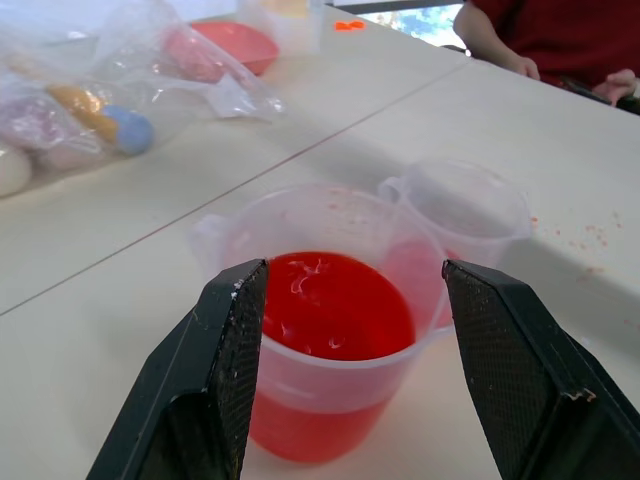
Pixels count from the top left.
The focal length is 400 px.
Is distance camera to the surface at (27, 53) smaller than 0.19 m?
No
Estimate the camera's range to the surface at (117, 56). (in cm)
43.4 cm
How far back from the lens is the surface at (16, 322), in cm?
22.8 cm
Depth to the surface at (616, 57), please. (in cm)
80.4 cm
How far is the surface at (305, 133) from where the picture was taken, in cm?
42.4 cm
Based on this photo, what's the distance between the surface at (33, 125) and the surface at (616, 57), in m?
1.021 m
